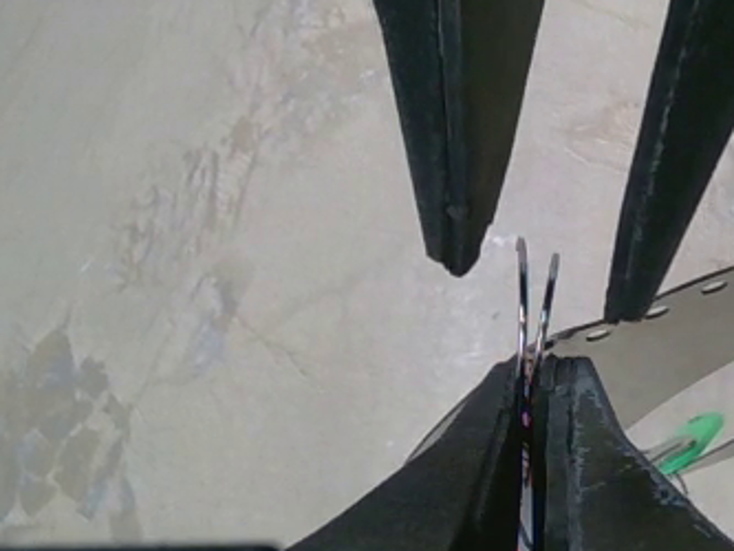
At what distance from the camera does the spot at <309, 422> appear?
I'd estimate 40.7 cm.
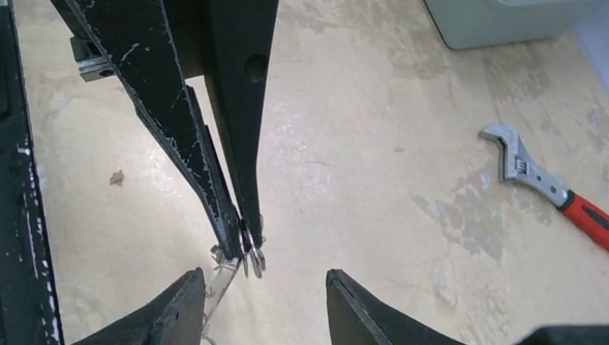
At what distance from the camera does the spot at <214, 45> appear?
I'd estimate 12.5 cm.
